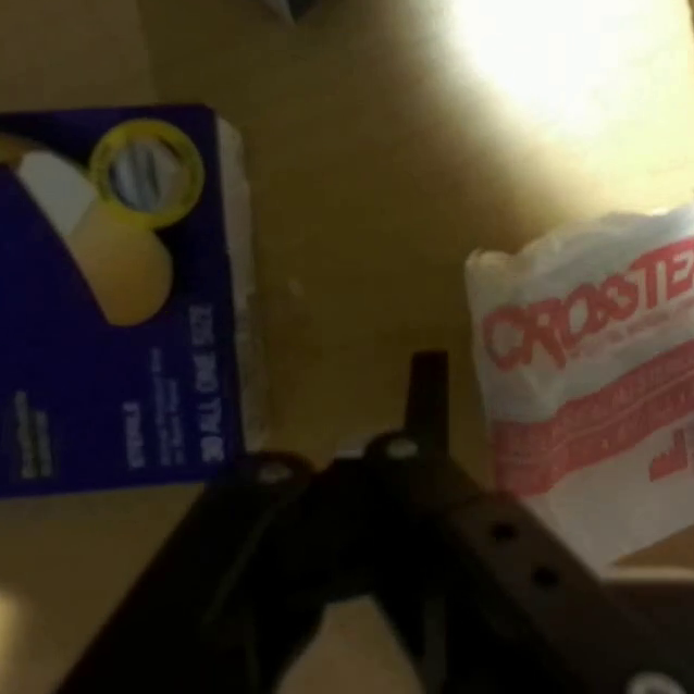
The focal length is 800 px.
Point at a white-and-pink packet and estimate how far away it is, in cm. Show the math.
Position in the image: (618, 324)
Endpoints: (596, 217), (666, 537)
Size in the image = √((666 − 596)² + (537 − 217)²) = 328 px
Real size ≈ 6.9 cm
Distance from the camera = focal length × real size / size in the image = 800 × 6.9 / 328 = 16.8 cm
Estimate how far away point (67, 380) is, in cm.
14.6
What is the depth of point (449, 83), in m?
0.181
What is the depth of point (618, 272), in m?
0.155
